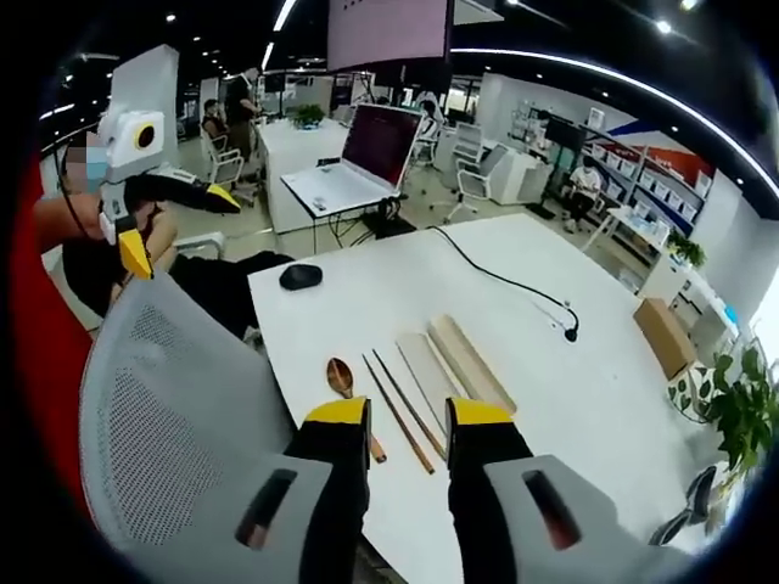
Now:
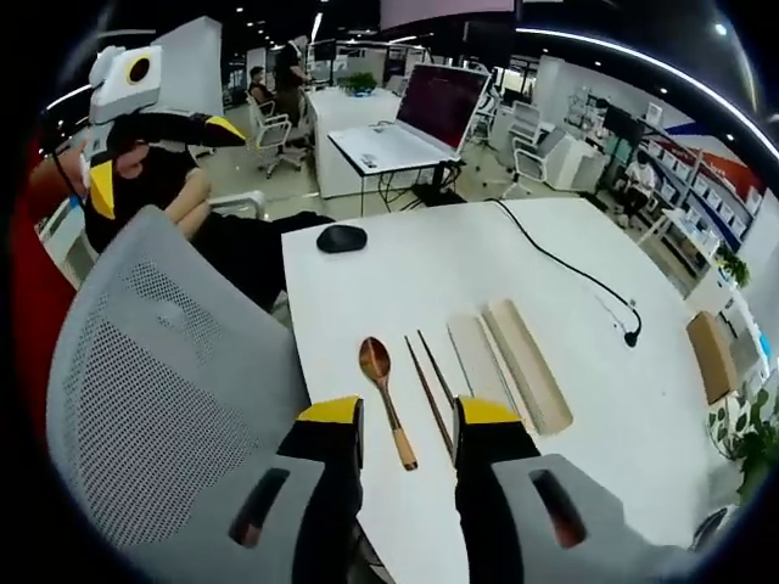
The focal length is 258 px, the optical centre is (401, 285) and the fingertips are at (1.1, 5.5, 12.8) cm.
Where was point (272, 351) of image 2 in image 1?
[252, 377]
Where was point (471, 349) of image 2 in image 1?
[420, 361]
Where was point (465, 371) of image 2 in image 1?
[417, 380]
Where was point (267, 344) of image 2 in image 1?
[247, 372]
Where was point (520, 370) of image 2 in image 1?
[464, 374]
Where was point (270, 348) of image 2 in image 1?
[250, 375]
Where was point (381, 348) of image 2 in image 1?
[344, 366]
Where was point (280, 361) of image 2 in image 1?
[259, 385]
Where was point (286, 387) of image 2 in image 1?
[265, 406]
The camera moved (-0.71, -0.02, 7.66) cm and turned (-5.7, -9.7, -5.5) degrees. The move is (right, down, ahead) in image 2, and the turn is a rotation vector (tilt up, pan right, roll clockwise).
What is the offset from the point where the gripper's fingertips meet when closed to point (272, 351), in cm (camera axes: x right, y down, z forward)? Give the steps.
In image 1: (252, 377)
Lens distortion: too large to triangulate
Depth ≈ 30.9 cm
Right of the camera ≈ -17.5 cm
Down from the camera ≈ 8.9 cm
Offset = (right, down, depth) − fingertips = (-17.5, 8.9, 30.9) − (1.1, 5.5, 12.8) = (-18.6, 3.4, 18.1) cm
Between the fingers? no
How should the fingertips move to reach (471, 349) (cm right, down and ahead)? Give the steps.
In image 1: (420, 361)
Lens distortion: too large to triangulate
Depth ≈ 36.0 cm
Right of the camera ≈ 10.3 cm
Down from the camera ≈ 9.5 cm
Offset = (right, down, depth) − fingertips = (10.3, 9.5, 36.0) − (1.1, 5.5, 12.8) = (9.2, 4.0, 23.2) cm
Between the fingers? no
